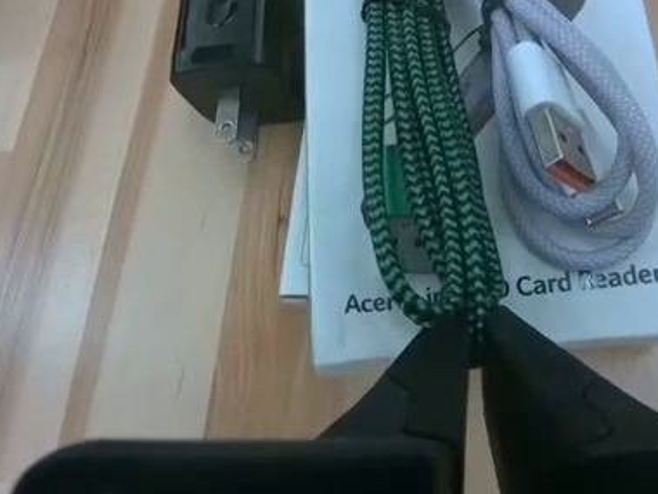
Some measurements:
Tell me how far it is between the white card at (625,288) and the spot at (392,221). 5.1 cm
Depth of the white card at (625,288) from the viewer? 10.8 cm
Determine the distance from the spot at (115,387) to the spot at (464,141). 12.5 cm
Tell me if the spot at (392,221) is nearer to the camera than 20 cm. Yes
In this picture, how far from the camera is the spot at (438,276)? 10.6 cm
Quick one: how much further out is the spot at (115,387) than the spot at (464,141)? 6.3 cm
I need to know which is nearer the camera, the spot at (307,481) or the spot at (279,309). The spot at (307,481)
